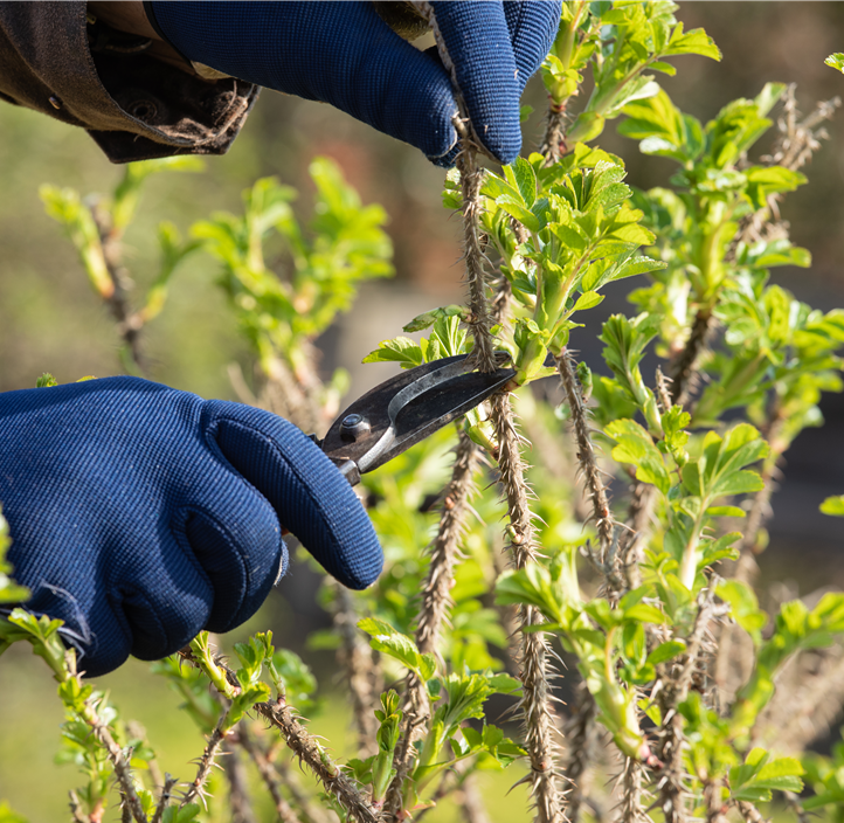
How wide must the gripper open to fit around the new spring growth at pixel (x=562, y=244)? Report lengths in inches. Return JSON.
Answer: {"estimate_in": 2.9}
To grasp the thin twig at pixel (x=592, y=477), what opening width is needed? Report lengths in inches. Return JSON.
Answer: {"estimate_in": 0.3}
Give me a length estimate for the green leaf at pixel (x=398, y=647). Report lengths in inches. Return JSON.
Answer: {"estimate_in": 1.5}
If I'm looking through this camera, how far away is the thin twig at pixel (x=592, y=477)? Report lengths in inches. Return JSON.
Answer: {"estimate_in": 20.5}
